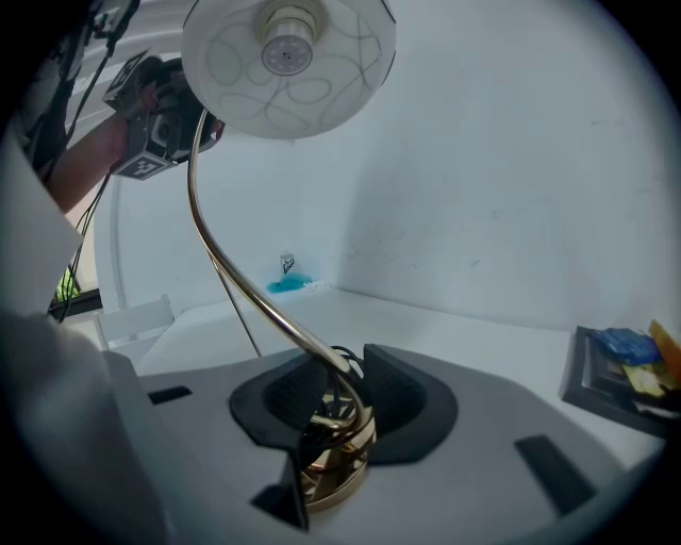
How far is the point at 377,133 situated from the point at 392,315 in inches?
17.90

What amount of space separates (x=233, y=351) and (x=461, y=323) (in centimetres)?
41.5

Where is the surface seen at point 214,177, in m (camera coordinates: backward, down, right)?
(-0.552, -0.414, -0.578)

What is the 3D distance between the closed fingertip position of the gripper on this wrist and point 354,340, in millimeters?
172

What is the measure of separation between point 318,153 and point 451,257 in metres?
0.60

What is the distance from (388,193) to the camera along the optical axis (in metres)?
0.37

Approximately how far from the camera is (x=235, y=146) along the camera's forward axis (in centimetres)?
58.3

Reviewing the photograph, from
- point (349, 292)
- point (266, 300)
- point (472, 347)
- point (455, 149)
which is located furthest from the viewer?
point (349, 292)

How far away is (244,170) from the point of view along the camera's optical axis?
625 mm

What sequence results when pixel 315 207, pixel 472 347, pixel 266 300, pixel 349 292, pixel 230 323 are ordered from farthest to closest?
1. pixel 315 207
2. pixel 349 292
3. pixel 230 323
4. pixel 472 347
5. pixel 266 300

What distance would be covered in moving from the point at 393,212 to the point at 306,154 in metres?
0.53

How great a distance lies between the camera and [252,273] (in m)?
0.69

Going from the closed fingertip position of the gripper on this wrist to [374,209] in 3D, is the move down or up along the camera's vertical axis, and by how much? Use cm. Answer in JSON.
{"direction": "up", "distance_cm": 21.5}

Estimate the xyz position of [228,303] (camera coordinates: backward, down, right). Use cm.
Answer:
(-56.5, 14.2, -46.4)

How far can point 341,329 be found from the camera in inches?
11.95

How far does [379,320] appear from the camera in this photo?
311 mm

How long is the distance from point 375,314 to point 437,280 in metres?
0.15

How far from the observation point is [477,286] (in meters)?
0.25

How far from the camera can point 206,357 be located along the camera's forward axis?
0.22 meters

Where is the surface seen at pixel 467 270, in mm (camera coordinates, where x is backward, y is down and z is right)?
(-260, 4, 237)

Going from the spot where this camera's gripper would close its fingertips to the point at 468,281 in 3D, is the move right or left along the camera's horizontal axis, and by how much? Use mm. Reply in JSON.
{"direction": "right", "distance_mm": 248}

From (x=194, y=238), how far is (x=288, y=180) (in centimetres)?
53.3

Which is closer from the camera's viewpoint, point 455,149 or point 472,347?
point 472,347

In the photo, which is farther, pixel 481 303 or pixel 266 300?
pixel 481 303

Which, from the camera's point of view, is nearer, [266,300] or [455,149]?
[266,300]

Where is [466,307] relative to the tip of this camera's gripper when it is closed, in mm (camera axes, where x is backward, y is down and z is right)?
(-162, 23, 253)

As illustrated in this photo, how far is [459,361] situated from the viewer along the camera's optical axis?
161 millimetres
